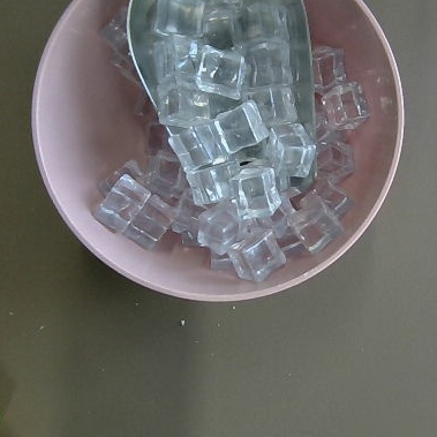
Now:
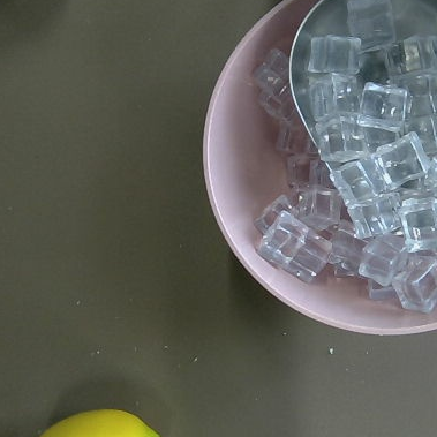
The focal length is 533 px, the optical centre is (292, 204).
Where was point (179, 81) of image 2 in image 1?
[40, 36]
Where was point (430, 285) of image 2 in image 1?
[264, 255]
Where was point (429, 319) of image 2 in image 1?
[259, 287]
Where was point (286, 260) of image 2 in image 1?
[125, 225]
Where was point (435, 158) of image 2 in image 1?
[272, 128]
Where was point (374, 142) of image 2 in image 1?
[216, 109]
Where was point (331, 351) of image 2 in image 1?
[183, 322]
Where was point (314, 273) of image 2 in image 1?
[155, 240]
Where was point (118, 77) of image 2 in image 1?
out of view
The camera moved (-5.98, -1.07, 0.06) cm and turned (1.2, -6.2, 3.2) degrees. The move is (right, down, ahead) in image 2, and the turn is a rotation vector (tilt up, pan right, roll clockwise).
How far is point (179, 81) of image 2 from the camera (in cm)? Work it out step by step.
Same point in image 1: (40, 36)
Lens distortion: small
Without the rotation = (40, 36) rotated by (-1.2, 6.2, -3.2) degrees = (101, 67)
Shift in x = 101 − 179 = -78 px
Pixels from centre = 101 − 292 = -191 px
Depth = (focal length × move right − pixels from centre × move ahead) / shift = (533 × (-5.98) − (-191) × 0.06) / (-78) = (-3187.34 − (-11.46)) / (-78) = -3175.88 / (-78) = 40.7 cm
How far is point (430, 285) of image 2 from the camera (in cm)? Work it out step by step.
Same point in image 1: (264, 255)
Lens distortion: small
Without the rotation = (264, 255) rotated by (-1.2, 6.2, -3.2) degrees = (325, 266)
Shift in x = 325 − 430 = -105 px
Pixels from centre = 325 − 292 = 33 px
Depth = (focal length × move right − pixels from centre × move ahead) / shift = (533 × (-5.98) − 33 × 0.06) / (-105) = (-3187.34 − 1.98) / (-105) = -3189.32 / (-105) = 30.4 cm
